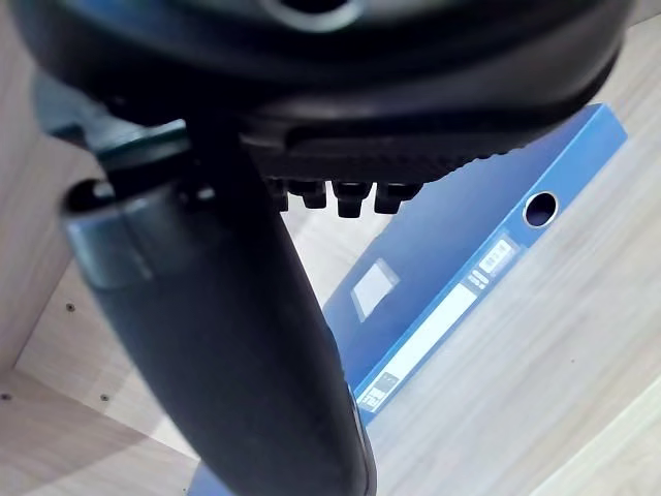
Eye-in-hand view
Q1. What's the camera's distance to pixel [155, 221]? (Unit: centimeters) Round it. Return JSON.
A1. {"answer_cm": 5}

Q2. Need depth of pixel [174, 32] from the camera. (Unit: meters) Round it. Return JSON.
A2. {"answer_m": 0.04}

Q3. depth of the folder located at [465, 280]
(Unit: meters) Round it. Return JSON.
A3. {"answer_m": 0.24}

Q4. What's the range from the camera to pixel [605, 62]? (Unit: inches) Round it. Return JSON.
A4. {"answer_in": 2}

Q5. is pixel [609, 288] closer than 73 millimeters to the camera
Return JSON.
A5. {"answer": false}

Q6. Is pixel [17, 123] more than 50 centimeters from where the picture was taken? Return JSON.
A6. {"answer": false}

